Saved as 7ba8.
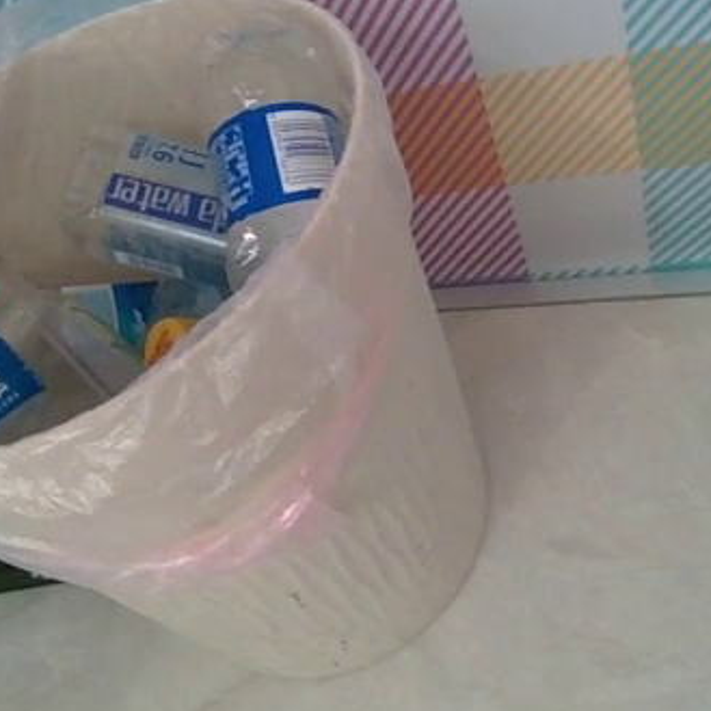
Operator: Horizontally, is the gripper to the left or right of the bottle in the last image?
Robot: right
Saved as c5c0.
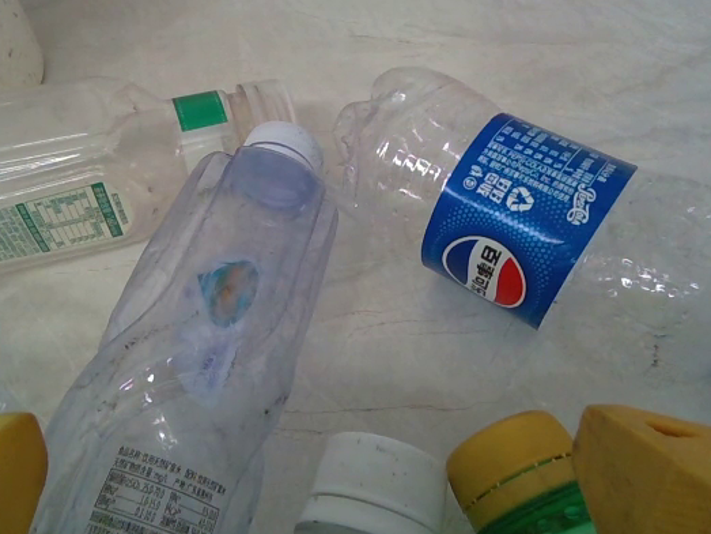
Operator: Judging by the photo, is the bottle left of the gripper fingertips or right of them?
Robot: left
